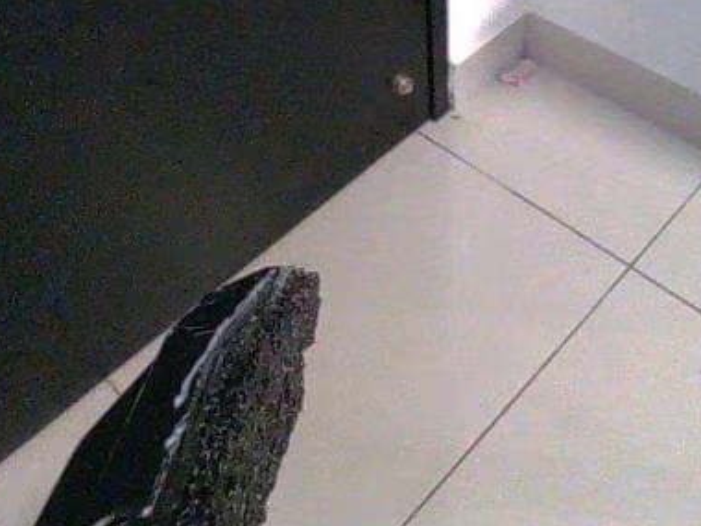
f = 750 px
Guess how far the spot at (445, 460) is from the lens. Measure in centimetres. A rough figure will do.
Roughly 86 cm
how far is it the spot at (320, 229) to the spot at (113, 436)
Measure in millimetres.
Roughly 982 mm
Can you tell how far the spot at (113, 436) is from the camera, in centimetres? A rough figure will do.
Roughly 8 cm
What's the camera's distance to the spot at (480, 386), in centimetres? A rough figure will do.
Roughly 90 cm
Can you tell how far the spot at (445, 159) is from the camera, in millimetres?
Roughly 1110 mm
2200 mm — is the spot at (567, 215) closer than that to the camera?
Yes
